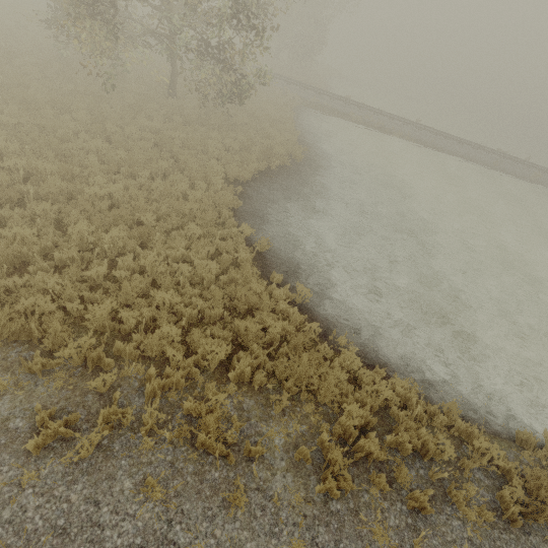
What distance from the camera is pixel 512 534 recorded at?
5620 millimetres

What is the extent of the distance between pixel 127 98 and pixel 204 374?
1469 centimetres

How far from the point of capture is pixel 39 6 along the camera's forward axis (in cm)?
2552

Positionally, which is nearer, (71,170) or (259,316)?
(259,316)

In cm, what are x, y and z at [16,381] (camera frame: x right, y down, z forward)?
(-414, 172, 539)

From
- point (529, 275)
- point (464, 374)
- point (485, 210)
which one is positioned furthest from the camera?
point (485, 210)

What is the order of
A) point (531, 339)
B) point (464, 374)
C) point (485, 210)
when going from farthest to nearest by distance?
point (485, 210), point (531, 339), point (464, 374)

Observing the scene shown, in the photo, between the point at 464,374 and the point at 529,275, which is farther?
the point at 529,275

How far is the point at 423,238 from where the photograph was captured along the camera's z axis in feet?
47.2

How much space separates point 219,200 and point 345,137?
52.7 feet

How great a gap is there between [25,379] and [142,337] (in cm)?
183

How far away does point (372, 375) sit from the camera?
7405mm

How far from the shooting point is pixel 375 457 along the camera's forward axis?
18.9 feet

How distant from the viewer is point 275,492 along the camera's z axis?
4.91 metres

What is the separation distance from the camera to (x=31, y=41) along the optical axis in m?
17.7

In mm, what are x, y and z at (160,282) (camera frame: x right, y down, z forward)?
(-2659, 191, 7728)

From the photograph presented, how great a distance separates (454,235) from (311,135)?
1101 centimetres

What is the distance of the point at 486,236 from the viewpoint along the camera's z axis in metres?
16.9

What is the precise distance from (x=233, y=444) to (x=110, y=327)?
336 centimetres

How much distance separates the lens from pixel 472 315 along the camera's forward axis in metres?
11.1

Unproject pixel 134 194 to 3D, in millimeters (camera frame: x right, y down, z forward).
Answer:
(-4112, -2368, 9625)
